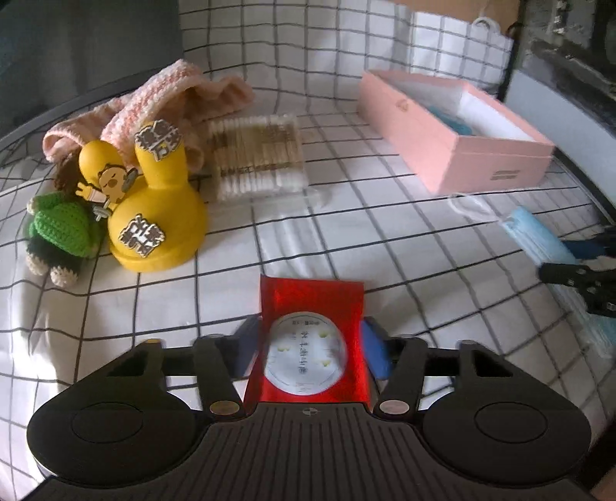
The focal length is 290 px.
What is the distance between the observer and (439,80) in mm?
344

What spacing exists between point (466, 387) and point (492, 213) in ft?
0.805

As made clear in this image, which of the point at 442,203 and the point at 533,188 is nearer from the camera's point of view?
the point at 442,203

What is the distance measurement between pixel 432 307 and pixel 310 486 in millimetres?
164

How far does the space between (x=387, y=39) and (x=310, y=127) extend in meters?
0.216

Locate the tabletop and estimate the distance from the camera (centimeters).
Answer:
(347, 231), 21.9 centimeters

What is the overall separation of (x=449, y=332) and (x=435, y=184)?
14.4 centimetres

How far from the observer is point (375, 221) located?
228 mm

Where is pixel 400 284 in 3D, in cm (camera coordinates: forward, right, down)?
(19.2, 6.3, 2.0)

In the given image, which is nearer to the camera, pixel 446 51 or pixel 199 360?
pixel 199 360

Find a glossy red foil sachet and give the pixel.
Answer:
(313, 339)

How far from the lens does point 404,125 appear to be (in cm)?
26.8

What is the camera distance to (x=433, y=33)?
33.4cm

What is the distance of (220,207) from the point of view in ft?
0.760

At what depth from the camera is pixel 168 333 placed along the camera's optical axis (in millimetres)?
161

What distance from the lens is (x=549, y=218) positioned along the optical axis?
25.2 centimetres

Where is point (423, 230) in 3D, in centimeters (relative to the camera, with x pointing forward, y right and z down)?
(22.4, 9.4, -2.1)

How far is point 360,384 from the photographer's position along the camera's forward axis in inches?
5.02
